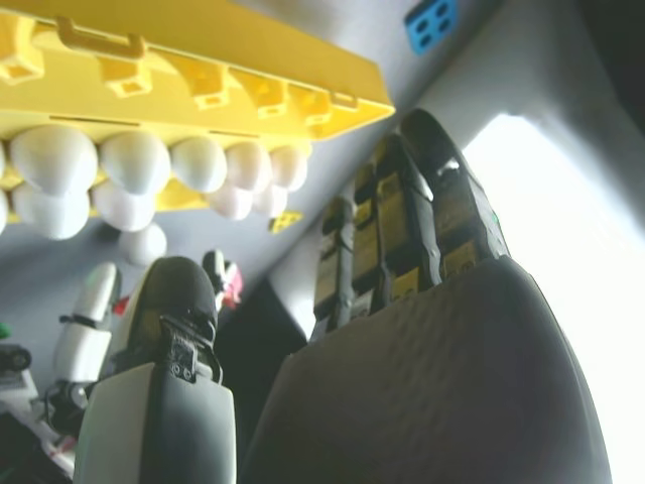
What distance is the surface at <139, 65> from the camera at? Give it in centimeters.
14.4 cm
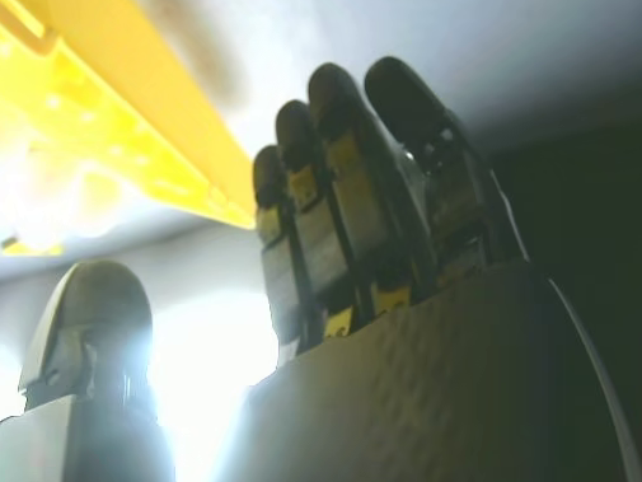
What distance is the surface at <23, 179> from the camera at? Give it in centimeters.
22.7 cm
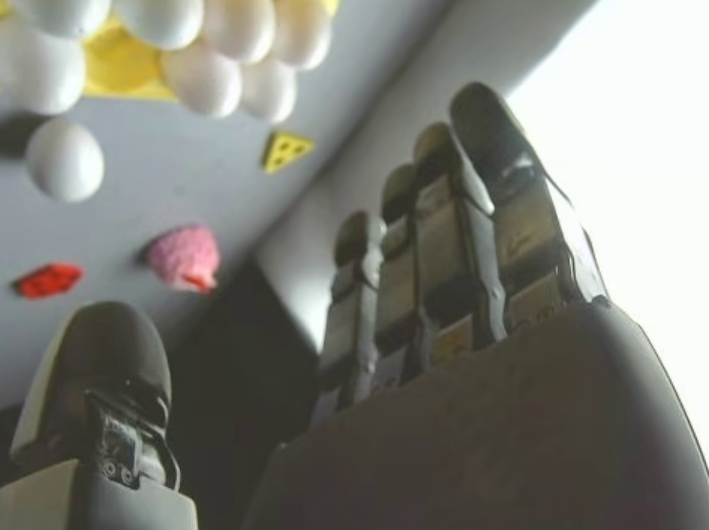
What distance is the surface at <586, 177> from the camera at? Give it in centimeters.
39.5 cm
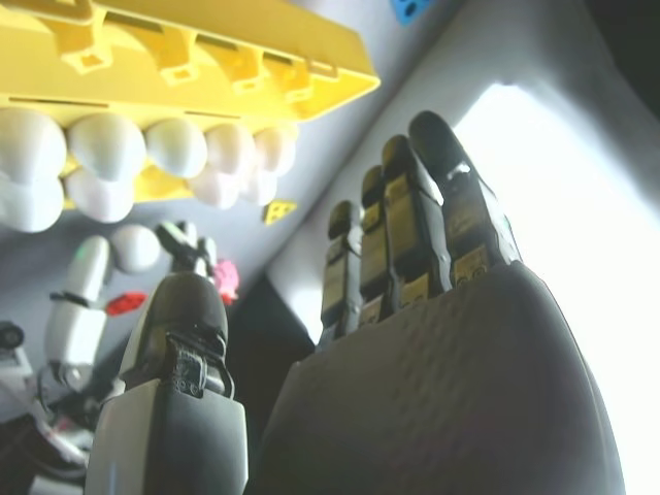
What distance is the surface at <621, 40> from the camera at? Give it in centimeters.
31.2 cm
